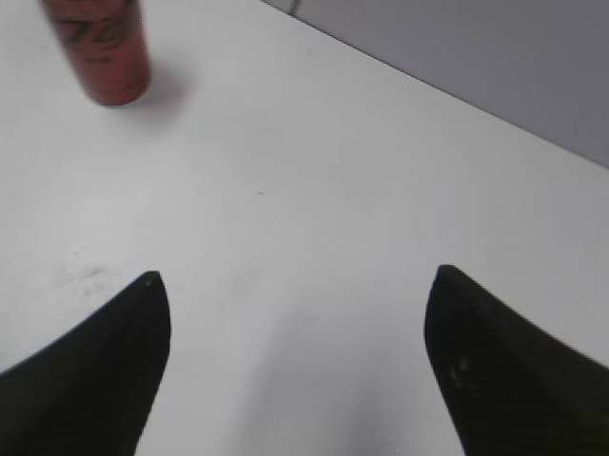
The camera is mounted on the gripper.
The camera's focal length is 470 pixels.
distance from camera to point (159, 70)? 0.376 metres
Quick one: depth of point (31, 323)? 0.332 metres
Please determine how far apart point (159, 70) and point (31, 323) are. 0.211 metres
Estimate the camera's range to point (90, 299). 0.342 metres
